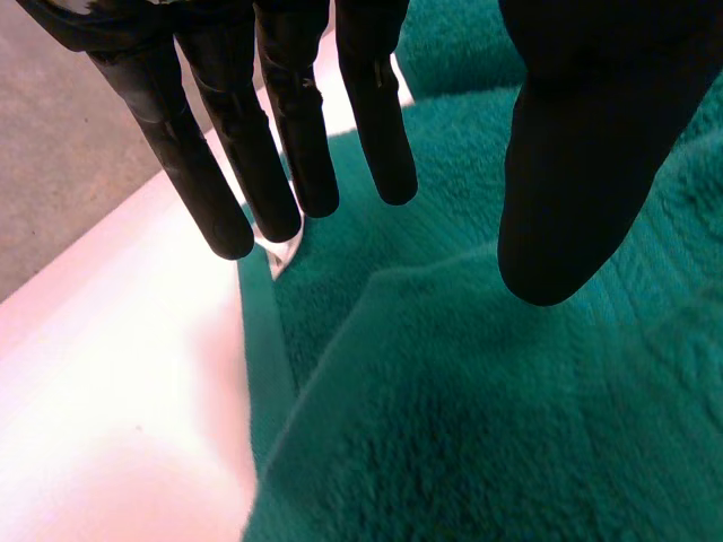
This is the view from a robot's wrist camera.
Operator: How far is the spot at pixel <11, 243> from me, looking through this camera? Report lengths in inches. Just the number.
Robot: 17.9
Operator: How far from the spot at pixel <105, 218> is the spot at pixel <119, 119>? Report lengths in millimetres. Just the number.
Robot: 116
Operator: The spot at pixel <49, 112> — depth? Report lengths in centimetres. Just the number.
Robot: 45.7
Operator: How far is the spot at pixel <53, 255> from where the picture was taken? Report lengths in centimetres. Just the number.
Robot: 48.0
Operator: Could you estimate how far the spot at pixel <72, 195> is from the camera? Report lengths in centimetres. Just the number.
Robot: 48.4
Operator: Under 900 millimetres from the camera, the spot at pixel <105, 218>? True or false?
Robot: True
